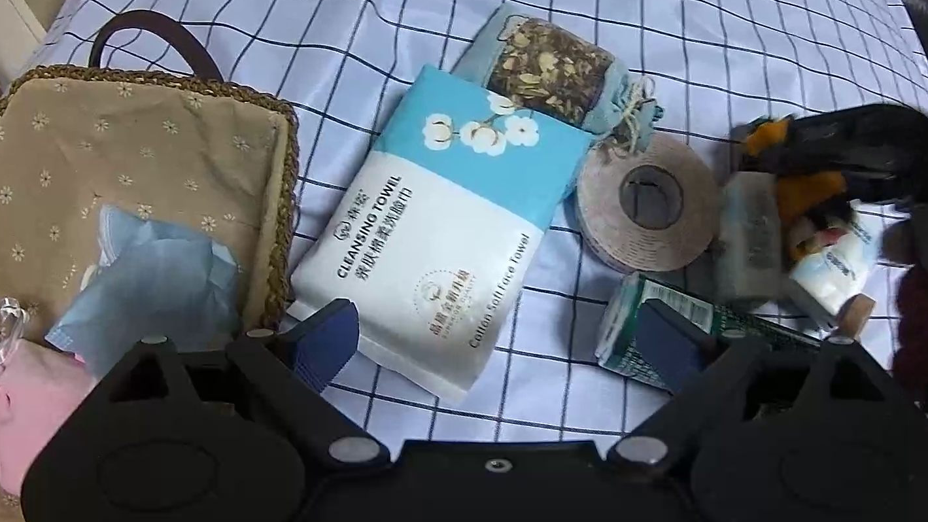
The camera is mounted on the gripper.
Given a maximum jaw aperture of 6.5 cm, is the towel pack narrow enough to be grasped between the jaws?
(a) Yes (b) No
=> b
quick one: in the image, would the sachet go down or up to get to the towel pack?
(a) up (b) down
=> b
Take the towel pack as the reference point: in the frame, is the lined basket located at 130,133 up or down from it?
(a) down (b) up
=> b
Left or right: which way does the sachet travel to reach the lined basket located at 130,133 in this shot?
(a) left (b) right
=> a
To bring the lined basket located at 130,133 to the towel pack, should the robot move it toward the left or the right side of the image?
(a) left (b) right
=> b
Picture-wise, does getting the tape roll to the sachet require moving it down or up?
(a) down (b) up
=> b
